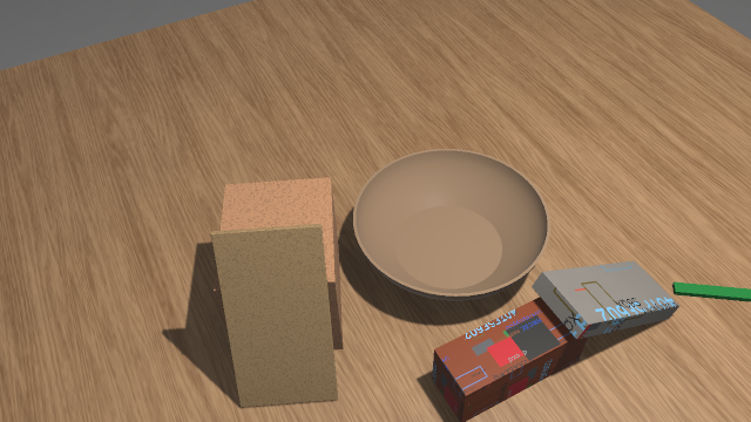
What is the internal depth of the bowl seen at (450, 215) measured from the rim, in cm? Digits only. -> 4.0
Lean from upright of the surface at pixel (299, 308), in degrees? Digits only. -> 24
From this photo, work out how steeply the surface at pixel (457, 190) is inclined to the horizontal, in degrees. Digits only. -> 41
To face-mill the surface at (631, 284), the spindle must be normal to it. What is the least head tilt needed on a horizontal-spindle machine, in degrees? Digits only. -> 63
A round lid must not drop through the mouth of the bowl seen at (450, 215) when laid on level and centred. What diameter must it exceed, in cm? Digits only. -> 16.0
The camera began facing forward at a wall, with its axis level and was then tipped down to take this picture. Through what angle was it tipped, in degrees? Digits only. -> 48
